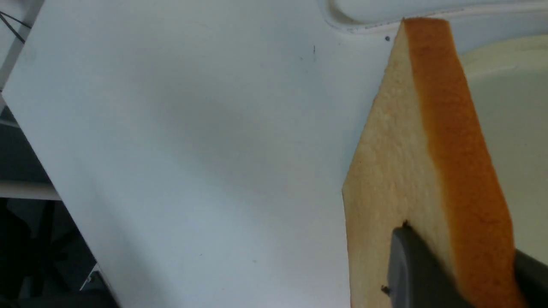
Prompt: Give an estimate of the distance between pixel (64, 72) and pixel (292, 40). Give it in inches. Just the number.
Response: 14.9

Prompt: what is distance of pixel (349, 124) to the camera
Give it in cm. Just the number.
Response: 30.6

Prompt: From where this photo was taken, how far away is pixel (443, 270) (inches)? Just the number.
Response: 3.3

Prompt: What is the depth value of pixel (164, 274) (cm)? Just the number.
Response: 38.5

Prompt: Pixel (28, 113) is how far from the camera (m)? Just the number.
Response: 0.591

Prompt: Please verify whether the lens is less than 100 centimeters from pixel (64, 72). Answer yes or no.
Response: Yes.

